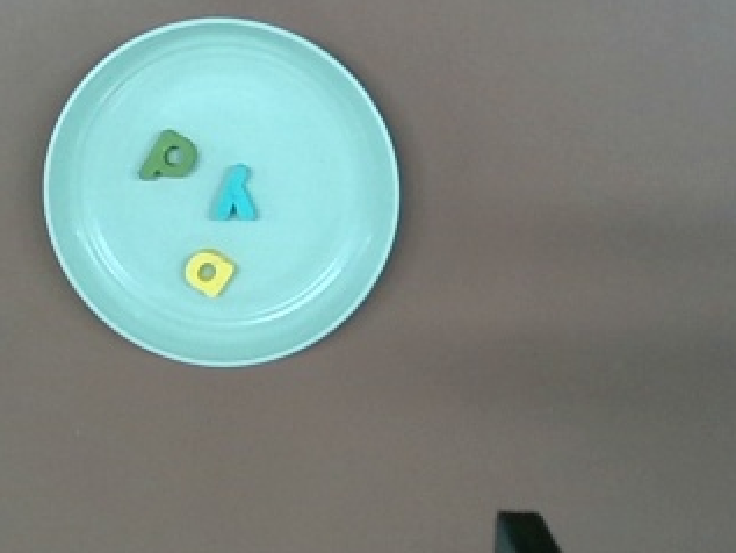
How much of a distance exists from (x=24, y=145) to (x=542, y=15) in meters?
0.30

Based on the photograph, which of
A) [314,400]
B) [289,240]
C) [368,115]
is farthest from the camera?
[314,400]

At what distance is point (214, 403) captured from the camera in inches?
21.84

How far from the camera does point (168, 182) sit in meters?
0.51

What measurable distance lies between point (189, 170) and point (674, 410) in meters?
0.33

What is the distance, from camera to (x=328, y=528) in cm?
58.2

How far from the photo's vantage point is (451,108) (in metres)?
0.51

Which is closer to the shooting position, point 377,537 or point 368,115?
point 368,115

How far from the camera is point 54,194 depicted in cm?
48.9

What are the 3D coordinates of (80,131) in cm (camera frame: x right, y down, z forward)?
(-16.1, -8.1, 48.8)

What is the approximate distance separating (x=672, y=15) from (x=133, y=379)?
1.246ft

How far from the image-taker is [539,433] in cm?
57.1

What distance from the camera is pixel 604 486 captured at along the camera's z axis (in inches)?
22.95

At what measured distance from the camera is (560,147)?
0.52 meters

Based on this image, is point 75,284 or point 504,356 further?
point 504,356

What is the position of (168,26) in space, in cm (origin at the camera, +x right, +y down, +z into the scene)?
(-10.7, -13.3, 46.6)

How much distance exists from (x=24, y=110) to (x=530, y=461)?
37.1 cm

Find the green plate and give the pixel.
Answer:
(293, 96)
